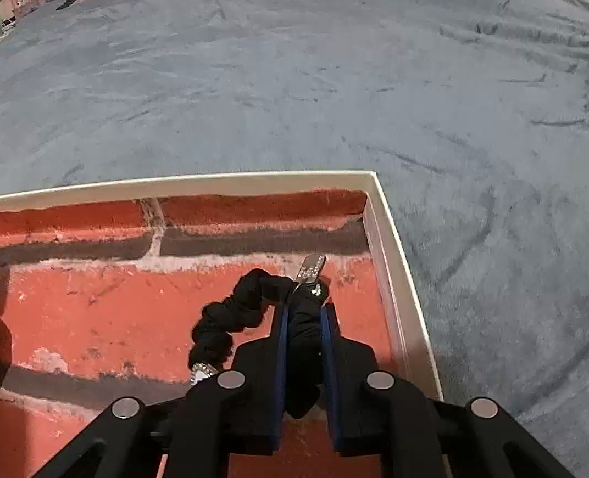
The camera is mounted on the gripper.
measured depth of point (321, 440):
11.7 centimetres
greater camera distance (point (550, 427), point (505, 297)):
point (505, 297)
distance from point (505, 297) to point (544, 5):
52.0 centimetres
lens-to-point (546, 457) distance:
4.2 centimetres
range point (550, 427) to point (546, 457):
11.0 centimetres
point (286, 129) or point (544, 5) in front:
point (286, 129)
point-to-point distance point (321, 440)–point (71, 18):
101.5 centimetres
